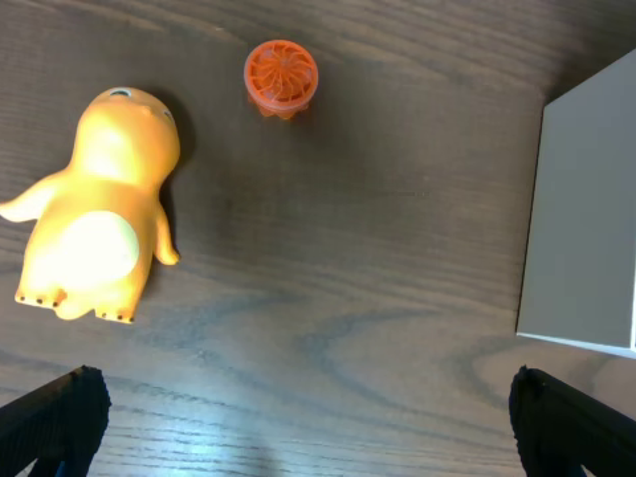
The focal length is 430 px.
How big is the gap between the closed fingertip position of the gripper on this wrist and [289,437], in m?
0.220

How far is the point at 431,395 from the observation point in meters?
0.309

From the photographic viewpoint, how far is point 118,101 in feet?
0.782

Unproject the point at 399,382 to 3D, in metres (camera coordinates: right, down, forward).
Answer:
(0.058, 0.102, 0.307)

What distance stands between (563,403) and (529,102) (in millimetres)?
338

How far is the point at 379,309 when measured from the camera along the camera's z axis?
1.021ft

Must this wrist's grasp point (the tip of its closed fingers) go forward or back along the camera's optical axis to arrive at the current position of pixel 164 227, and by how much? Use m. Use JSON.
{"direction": "forward", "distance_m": 0.180}

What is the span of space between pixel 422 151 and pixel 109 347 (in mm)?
264

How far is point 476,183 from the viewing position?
13.26 inches

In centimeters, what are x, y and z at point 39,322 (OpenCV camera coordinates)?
(-18.3, 5.5, 27.3)

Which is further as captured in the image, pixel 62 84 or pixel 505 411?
pixel 505 411

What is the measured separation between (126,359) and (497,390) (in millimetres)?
263

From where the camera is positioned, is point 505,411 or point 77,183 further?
point 505,411

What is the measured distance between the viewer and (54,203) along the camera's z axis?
0.759ft

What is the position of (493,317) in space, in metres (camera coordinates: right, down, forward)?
(0.131, 0.059, 0.325)

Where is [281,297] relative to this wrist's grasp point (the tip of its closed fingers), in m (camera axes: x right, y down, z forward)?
(-0.022, 0.007, 0.206)

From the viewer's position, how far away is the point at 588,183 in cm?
28.2

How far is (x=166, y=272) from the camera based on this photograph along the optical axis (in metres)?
0.290

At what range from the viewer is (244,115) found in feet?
1.030

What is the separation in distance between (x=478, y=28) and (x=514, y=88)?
0.188ft

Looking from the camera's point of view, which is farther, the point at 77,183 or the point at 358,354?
the point at 358,354

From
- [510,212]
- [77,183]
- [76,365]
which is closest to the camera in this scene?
[77,183]

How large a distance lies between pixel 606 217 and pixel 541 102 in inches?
5.44

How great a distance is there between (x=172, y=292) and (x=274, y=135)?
0.133m

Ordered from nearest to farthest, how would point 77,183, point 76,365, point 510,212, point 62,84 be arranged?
point 77,183, point 76,365, point 62,84, point 510,212

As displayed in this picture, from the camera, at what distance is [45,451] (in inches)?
3.02

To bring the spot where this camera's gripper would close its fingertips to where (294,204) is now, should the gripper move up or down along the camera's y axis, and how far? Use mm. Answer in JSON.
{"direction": "up", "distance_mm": 58}
